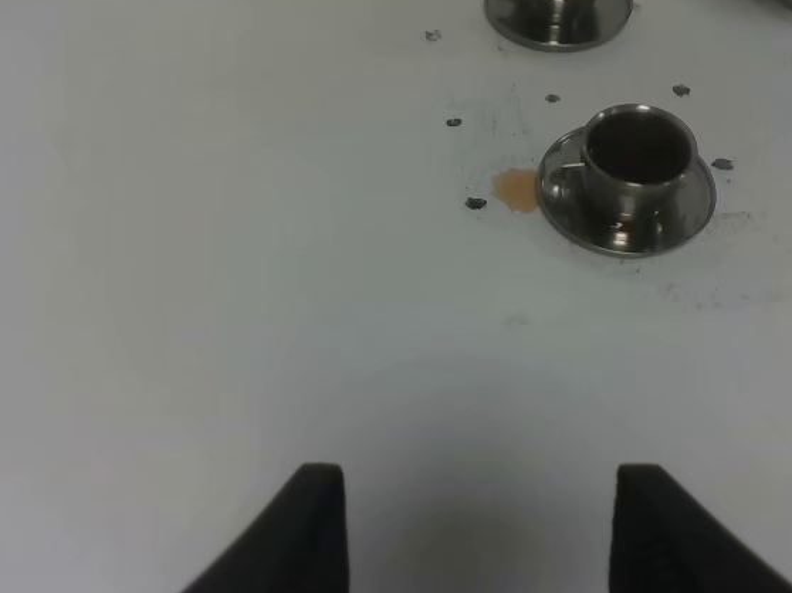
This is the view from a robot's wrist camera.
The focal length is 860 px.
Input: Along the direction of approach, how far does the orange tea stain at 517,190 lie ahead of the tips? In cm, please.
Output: 34.1 centimetres.
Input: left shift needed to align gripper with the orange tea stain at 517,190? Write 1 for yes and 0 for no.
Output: 0
